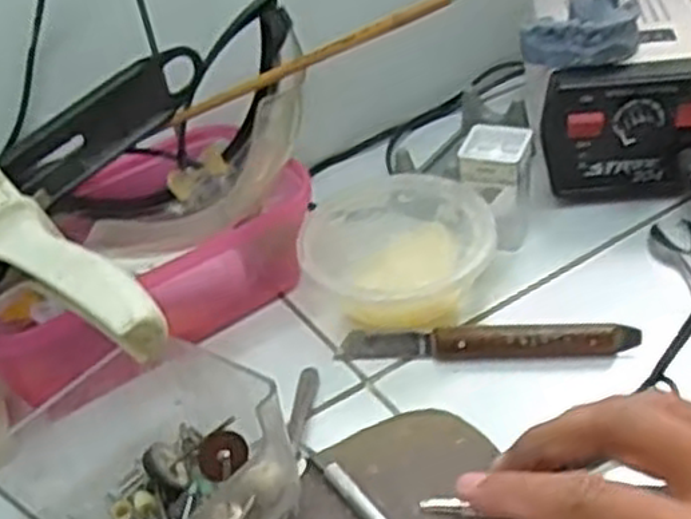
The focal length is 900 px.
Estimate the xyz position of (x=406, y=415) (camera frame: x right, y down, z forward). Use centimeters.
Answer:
(3.0, 7.5, 42.7)

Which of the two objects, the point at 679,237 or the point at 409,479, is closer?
the point at 409,479

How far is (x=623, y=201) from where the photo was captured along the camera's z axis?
0.525m

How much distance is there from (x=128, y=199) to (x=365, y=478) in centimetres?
21.7

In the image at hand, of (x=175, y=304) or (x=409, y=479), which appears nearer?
(x=409, y=479)

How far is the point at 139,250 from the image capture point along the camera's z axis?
45.6 cm

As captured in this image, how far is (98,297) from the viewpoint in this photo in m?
0.375

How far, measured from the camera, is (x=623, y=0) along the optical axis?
51.8 centimetres

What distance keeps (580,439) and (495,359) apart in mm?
177

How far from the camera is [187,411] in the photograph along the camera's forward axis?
0.423 metres

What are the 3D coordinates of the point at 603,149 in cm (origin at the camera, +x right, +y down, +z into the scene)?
(14.7, -6.2, 51.0)

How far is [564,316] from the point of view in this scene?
500 millimetres

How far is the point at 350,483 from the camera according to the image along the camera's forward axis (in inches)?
15.38

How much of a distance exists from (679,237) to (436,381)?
170mm

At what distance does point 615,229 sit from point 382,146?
0.164 m

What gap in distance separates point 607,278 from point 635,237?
29mm

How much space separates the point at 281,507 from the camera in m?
0.374

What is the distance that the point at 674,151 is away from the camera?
502mm

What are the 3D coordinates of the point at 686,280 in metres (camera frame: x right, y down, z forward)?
(0.184, 0.011, 0.477)

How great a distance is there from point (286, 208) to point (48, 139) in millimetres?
123
